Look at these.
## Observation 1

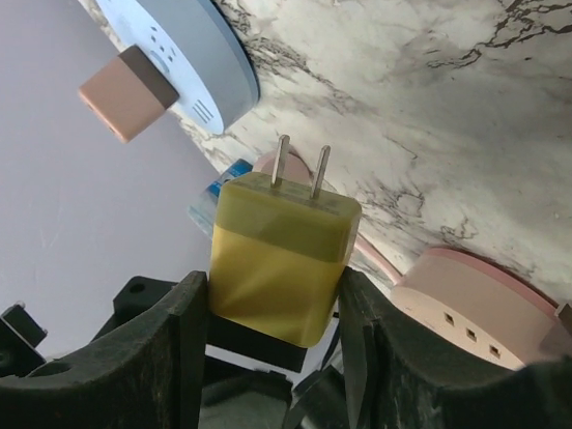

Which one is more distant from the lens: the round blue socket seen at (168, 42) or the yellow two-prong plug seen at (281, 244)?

The round blue socket.

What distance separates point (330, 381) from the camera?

Roughly 0.436 m.

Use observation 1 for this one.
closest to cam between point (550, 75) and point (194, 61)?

Point (550, 75).

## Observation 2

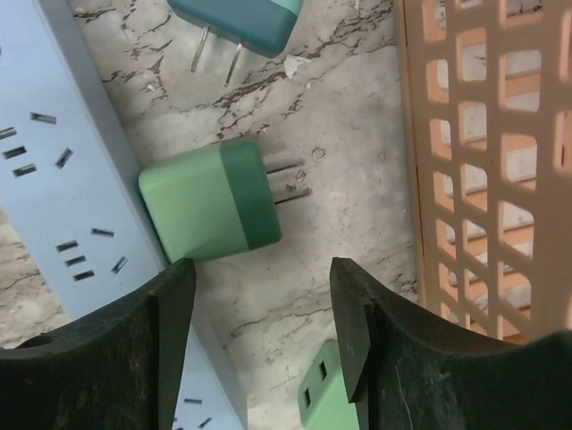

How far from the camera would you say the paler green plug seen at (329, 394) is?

Roughly 0.180 m.

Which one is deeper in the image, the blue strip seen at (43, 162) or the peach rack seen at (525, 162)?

The peach rack.

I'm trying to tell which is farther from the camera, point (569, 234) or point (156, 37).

Point (156, 37).

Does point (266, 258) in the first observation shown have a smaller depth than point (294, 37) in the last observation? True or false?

True.

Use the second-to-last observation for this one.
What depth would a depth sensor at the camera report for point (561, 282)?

Roughly 0.170 m.

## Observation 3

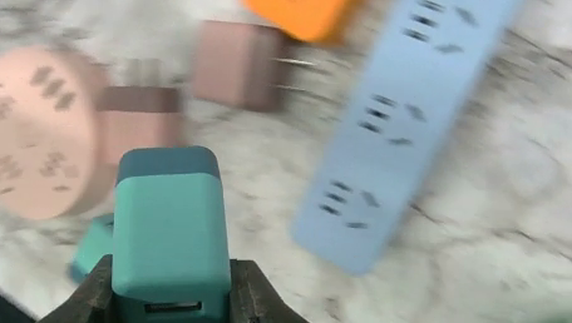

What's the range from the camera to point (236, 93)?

Roughly 0.271 m.

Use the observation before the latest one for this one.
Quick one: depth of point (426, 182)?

Roughly 0.164 m.

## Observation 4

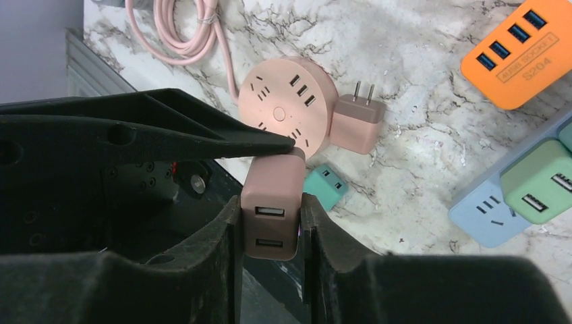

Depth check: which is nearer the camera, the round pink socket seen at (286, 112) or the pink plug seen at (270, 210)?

The pink plug.

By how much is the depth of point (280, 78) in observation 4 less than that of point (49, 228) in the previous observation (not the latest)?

0.075 m.

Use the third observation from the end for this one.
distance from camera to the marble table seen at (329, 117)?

Roughly 0.163 m.

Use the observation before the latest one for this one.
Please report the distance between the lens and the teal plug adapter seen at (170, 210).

Roughly 0.122 m.

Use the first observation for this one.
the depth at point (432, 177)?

Roughly 0.186 m.

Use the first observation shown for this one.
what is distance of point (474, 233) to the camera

Roughly 0.194 m.

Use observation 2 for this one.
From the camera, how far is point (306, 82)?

Roughly 0.157 m.

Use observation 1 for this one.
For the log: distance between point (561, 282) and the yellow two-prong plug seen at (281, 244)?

Roughly 0.117 m.

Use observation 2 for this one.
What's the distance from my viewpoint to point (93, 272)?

Roughly 0.143 m.

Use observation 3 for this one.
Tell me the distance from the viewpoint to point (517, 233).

Roughly 0.258 m.

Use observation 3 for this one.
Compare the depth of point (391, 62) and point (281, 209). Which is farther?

Point (281, 209).

